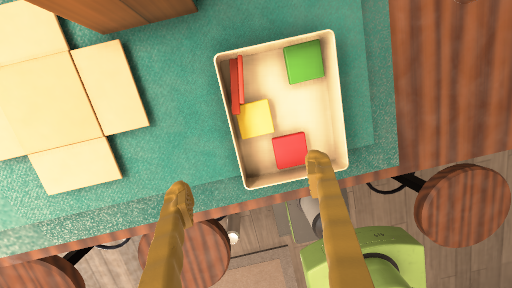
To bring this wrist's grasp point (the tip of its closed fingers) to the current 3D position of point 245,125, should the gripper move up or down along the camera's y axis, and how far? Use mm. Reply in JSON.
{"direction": "up", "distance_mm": 61}

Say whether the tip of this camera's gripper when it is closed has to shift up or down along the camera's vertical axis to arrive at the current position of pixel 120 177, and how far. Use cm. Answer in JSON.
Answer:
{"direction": "down", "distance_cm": 3.2}

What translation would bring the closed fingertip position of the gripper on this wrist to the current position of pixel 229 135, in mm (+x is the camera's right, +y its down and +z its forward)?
(-43, -45, 198)

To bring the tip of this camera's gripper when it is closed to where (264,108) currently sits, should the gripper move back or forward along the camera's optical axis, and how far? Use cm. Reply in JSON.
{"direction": "forward", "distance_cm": 17.3}

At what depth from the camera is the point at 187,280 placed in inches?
31.91

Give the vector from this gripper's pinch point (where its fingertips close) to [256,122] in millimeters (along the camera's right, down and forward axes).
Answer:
(7, -66, 178)

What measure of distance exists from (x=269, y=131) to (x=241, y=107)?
6.4cm

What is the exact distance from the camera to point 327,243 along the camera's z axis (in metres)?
0.07

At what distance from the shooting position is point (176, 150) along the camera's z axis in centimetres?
37.1

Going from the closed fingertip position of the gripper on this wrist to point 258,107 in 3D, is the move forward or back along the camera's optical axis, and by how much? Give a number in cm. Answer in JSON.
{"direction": "forward", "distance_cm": 17.2}

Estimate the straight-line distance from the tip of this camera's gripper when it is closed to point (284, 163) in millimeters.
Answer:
205

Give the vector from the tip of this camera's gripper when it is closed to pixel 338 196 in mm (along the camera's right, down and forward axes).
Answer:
(48, -2, -68)

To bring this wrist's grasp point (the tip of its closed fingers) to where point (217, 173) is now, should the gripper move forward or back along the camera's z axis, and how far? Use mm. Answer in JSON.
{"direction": "forward", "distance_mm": 214}

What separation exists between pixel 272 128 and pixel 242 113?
0.191 feet

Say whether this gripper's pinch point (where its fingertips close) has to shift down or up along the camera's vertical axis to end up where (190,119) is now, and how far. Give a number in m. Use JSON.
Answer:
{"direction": "up", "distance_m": 0.073}

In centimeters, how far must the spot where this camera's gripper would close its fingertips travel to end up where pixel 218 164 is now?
22.0

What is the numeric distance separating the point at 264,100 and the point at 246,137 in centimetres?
7.1

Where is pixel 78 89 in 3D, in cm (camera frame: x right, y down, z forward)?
(-28.7, -8.8, 32.5)

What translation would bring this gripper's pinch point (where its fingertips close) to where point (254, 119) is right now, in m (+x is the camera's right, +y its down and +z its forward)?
(0.003, -0.071, 0.176)

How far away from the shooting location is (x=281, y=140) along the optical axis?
1.174ft
